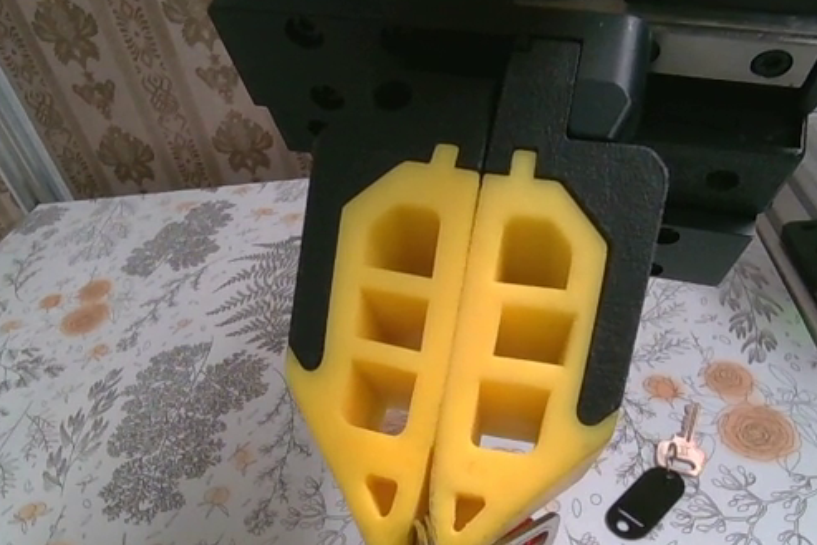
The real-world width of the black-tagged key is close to 0.9 inches.
